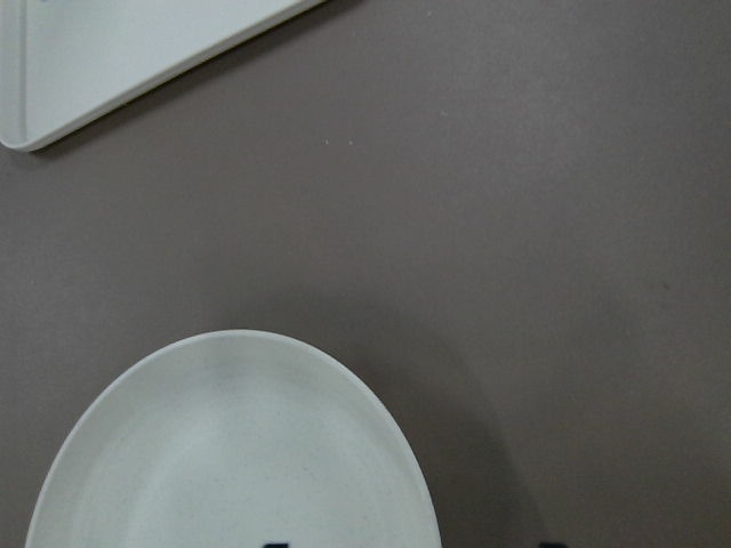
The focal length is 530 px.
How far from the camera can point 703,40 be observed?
0.249 m

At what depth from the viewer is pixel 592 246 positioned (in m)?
0.236

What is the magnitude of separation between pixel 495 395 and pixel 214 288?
0.161 meters

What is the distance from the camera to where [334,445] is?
0.241 metres

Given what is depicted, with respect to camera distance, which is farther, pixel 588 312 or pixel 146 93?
pixel 146 93

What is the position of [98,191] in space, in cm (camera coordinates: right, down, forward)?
(-17.5, -5.3, 34.5)

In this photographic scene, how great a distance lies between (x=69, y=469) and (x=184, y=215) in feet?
0.487

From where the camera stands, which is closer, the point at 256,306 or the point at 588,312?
the point at 588,312

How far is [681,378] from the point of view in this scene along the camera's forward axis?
0.686ft

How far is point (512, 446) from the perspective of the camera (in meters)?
0.221

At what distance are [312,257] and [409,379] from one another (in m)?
0.084

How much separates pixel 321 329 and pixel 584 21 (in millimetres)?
209

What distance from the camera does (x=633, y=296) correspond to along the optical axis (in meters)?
0.224

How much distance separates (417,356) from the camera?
24.6 cm

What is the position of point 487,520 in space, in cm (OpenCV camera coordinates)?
(4.9, 10.1, 21.5)

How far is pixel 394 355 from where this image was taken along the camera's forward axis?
249 millimetres

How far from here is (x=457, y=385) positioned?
23.6cm

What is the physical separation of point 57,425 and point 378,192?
0.733 feet

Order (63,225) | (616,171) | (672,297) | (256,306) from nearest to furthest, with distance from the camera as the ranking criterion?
(672,297), (616,171), (256,306), (63,225)

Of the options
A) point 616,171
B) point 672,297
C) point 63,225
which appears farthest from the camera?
point 63,225

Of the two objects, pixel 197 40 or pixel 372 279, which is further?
pixel 197 40

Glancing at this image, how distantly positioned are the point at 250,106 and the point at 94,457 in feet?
0.706

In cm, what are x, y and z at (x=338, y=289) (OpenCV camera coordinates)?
(-1.4, 0.9, 26.9)
